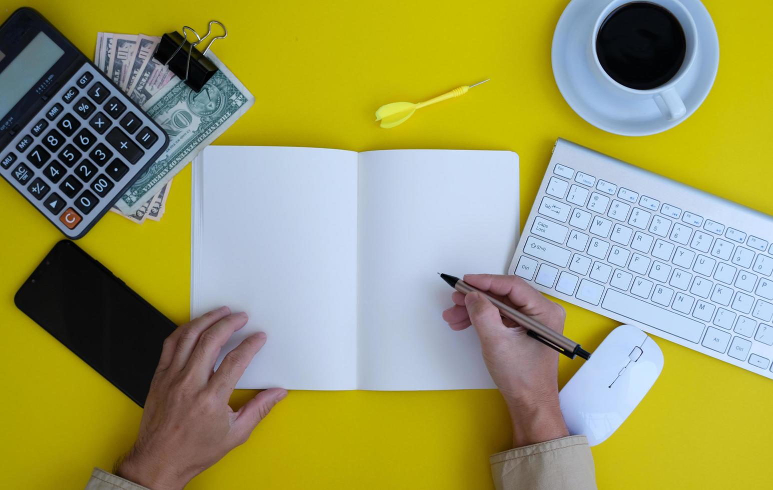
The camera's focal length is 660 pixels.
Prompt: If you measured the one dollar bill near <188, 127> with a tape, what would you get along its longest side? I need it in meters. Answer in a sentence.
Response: It measures roughly 0.155 metres.

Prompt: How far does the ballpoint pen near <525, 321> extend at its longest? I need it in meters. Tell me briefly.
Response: 0.135 metres, roughly.

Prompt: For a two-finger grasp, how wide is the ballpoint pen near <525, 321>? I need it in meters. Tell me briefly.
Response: Looks like 0.010 metres.

